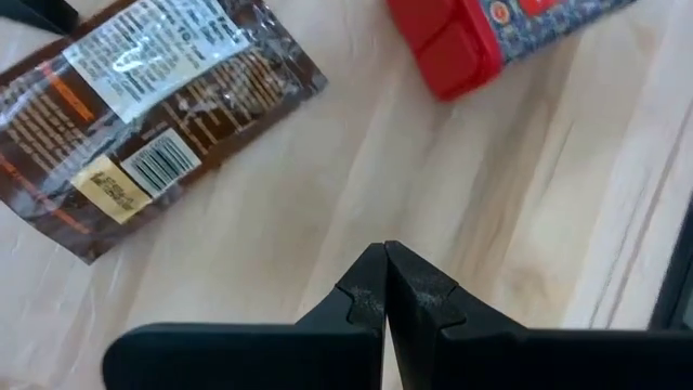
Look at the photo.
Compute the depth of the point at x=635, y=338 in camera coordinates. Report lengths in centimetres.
3.4 centimetres
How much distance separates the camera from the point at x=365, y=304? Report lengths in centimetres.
6.7 centimetres
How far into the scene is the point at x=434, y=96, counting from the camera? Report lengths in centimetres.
17.1 centimetres
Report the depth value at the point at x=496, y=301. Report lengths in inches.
7.1 inches
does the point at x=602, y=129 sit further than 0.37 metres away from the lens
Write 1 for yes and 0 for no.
0
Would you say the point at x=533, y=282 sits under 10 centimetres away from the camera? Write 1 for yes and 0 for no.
0
